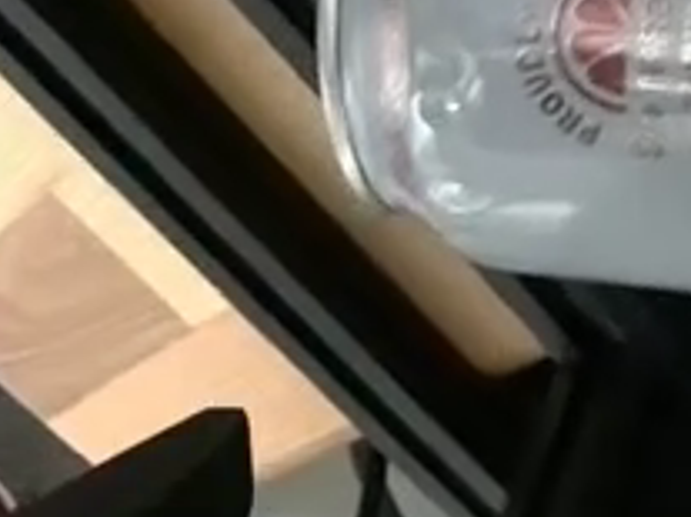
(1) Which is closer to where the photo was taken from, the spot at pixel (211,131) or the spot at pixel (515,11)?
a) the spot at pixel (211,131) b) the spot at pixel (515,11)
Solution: b
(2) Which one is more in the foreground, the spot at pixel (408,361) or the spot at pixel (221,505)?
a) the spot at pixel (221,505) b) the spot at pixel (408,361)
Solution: a
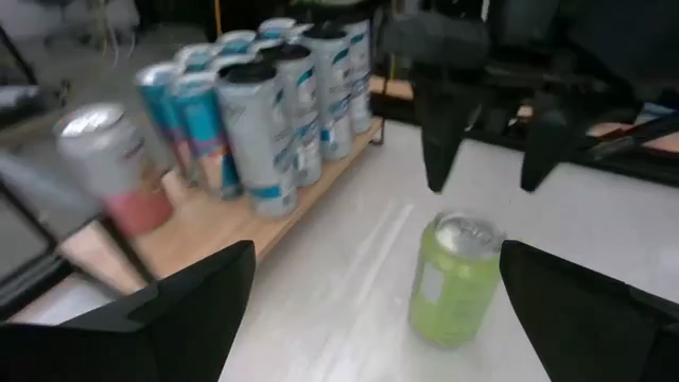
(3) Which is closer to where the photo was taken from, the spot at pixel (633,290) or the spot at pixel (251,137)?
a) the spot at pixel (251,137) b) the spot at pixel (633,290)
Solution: b
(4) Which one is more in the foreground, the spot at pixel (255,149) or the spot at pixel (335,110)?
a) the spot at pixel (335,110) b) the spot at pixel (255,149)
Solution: b
